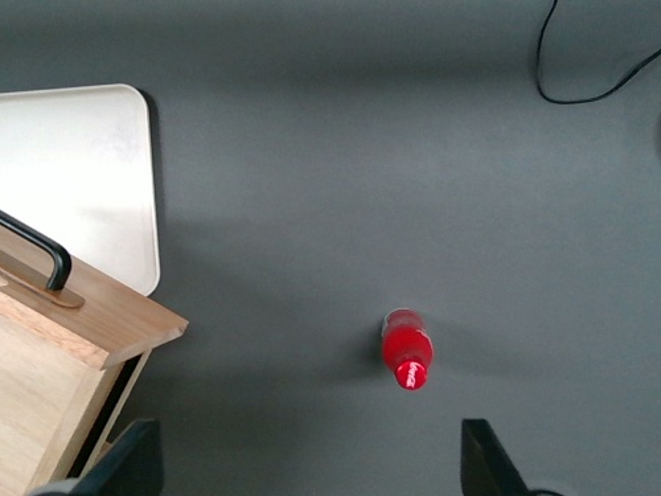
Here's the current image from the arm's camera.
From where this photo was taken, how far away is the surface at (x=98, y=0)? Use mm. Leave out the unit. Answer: 633
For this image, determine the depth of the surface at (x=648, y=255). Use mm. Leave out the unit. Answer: 600
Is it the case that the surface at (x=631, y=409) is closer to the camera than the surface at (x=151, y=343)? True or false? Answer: false
